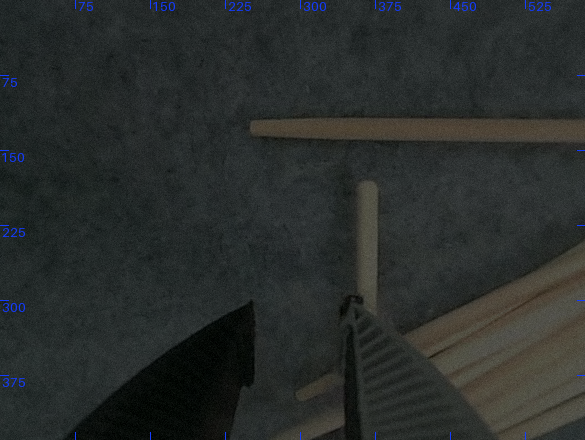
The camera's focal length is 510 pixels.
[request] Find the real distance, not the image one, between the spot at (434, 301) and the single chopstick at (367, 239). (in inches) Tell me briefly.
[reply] About 1.1 inches, straight-line.
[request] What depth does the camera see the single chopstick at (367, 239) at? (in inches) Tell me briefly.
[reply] Somewhere near 5.7 inches.
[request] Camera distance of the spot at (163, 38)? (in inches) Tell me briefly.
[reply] 5.4 inches from the camera.
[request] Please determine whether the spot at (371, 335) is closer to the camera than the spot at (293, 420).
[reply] Yes.
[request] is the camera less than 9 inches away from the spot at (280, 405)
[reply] Yes.
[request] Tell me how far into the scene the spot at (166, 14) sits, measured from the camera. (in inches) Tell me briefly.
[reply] Looks like 5.4 inches.
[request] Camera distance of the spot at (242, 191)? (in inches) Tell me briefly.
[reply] The depth is 5.9 inches.
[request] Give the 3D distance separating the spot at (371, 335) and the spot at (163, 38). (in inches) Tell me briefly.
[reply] 3.7 inches
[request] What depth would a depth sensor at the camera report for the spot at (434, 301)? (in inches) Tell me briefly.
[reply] 6.0 inches from the camera.
